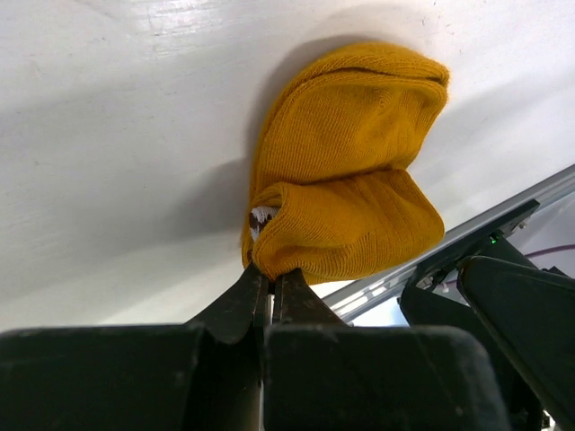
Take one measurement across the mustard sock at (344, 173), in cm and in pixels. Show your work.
Actual size ≈ 7.7 cm
Edge pixels: (341, 279), (348, 46)
Size in pixels = √((348 - 341)² + (279 - 46)²) = 233 px
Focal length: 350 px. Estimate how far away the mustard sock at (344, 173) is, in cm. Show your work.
Distance = focal length · actual size / size in pixels = 350 · 7.7 / 233 = 11.6 cm
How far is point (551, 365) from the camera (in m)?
0.092
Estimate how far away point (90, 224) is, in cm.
10.4
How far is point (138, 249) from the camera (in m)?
0.123
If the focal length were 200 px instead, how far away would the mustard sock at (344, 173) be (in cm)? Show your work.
Distance = focal length · actual size / size in pixels = 200 · 7.7 / 233 = 6.6 cm
